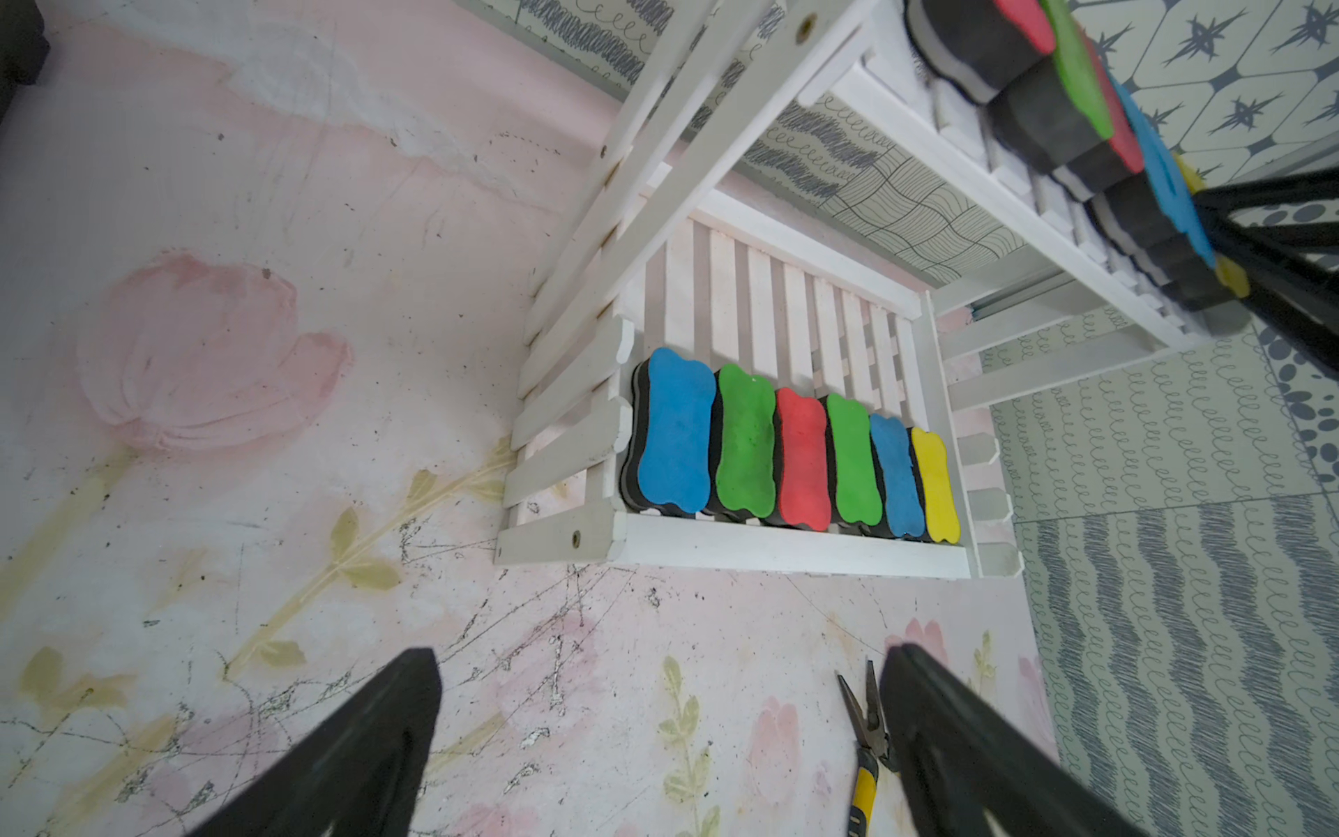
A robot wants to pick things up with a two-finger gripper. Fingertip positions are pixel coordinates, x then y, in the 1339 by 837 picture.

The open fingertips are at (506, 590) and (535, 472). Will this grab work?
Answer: No

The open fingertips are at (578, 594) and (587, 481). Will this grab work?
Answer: Yes

